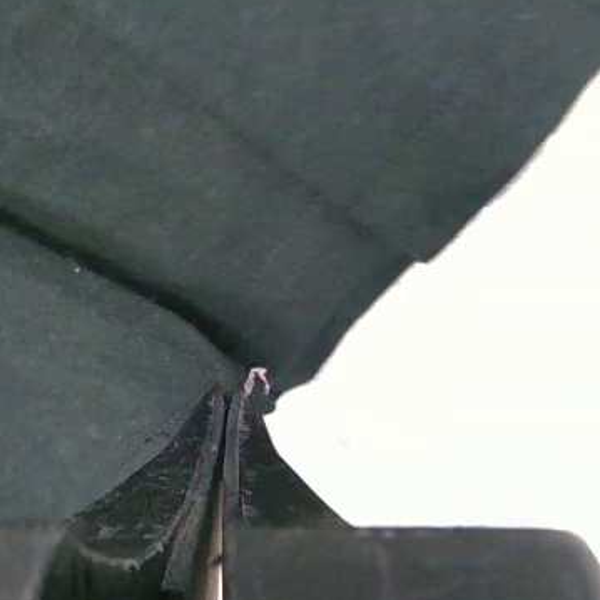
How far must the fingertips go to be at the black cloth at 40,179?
approx. 6.6 centimetres
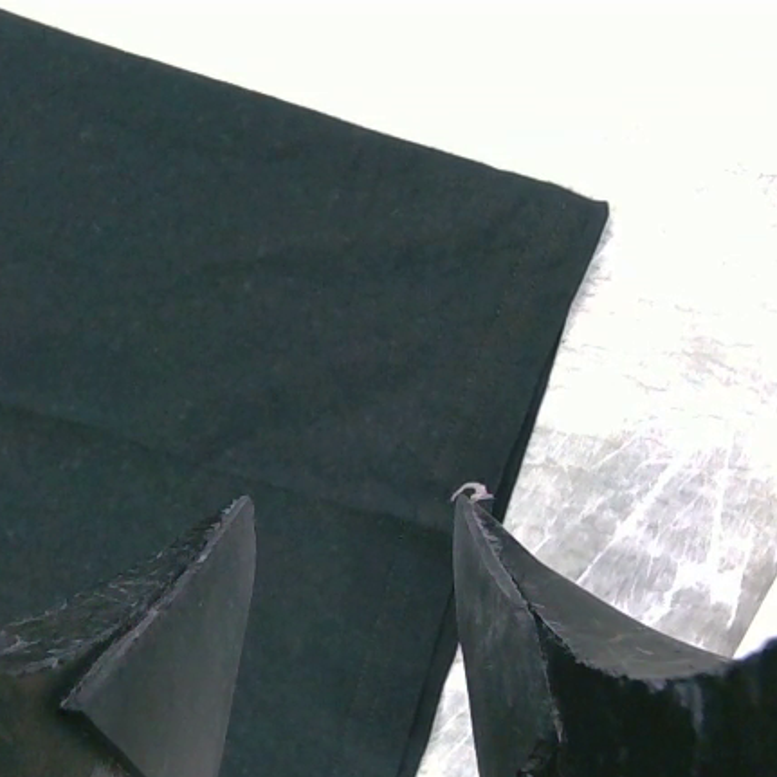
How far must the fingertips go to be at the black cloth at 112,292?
approx. 12.6 centimetres
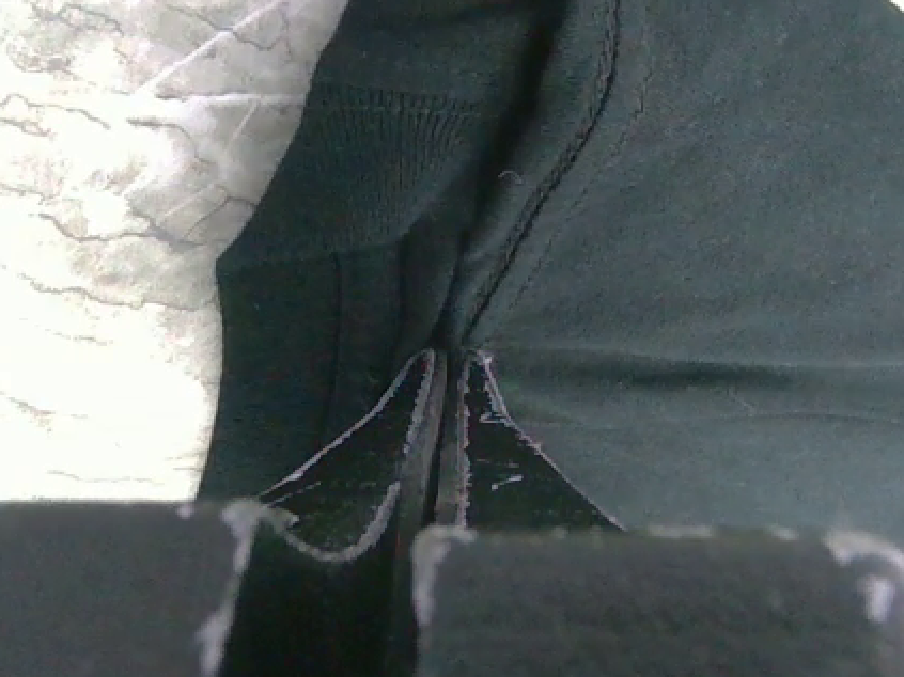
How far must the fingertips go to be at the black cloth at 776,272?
approx. 6.7 centimetres
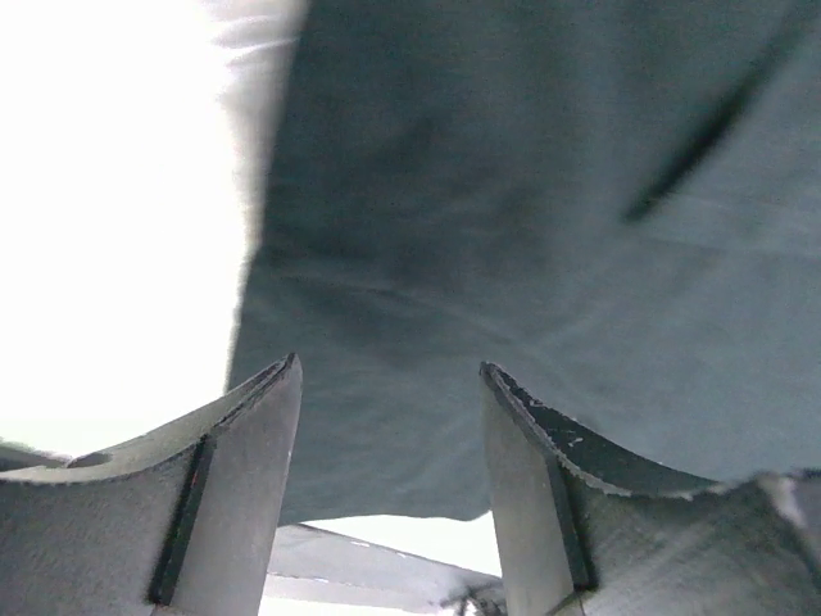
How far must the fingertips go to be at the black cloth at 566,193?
approx. 8.0 centimetres
